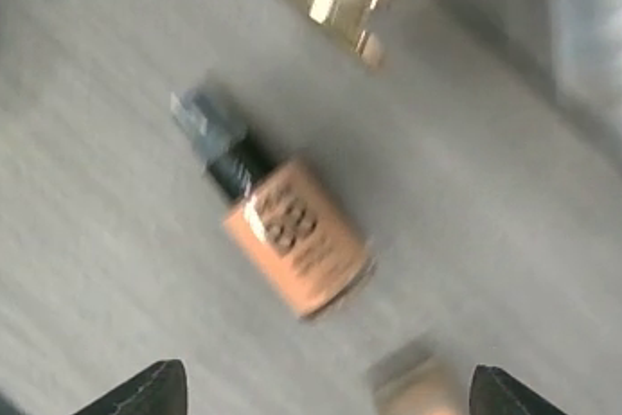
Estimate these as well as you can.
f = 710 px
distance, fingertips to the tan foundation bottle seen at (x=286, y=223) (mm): 110
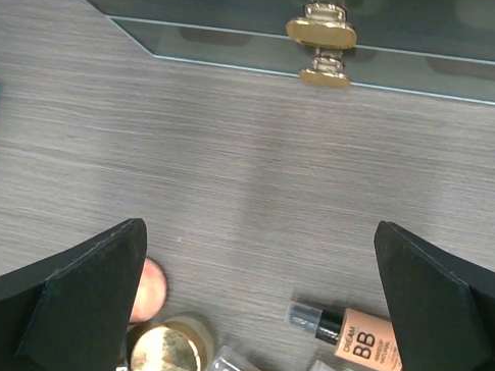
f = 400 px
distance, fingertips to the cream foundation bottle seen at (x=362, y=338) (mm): 183
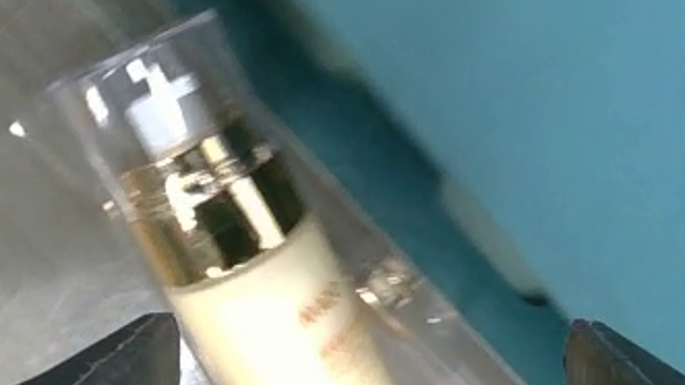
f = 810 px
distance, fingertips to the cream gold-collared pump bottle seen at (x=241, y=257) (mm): 53
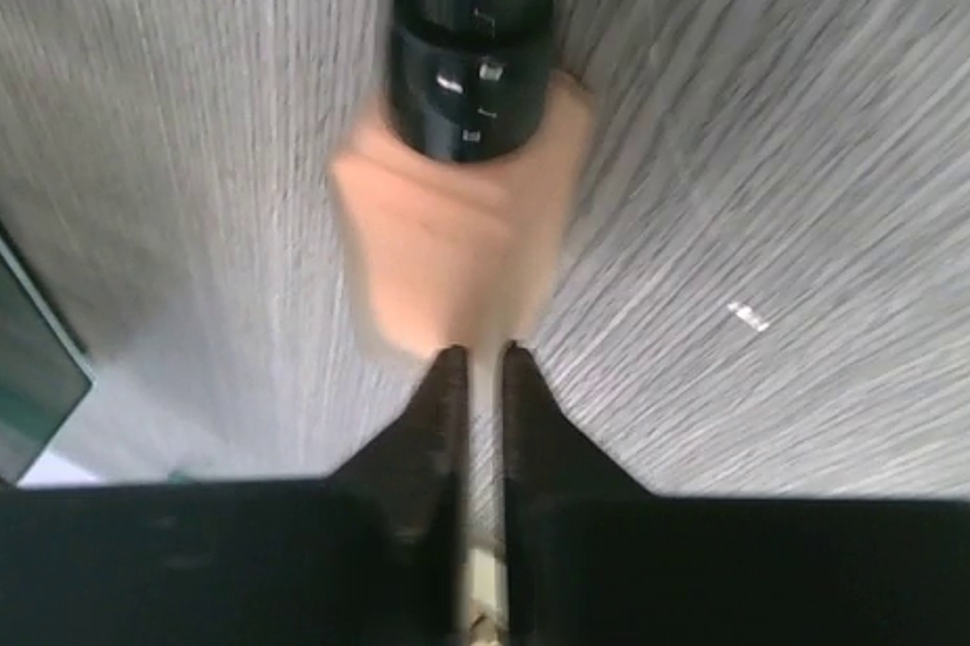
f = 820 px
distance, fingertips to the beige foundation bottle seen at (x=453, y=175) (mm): 41
